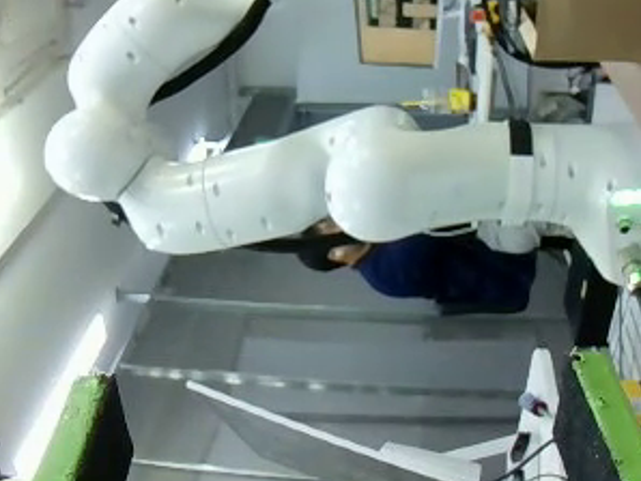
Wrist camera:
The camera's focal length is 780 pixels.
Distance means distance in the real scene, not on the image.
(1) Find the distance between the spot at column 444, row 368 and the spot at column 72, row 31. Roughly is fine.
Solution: Approximately 2.5 metres.
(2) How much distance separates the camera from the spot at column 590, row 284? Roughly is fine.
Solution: Approximately 2.2 metres.
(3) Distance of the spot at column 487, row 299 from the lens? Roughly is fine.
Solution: Approximately 3.1 metres.
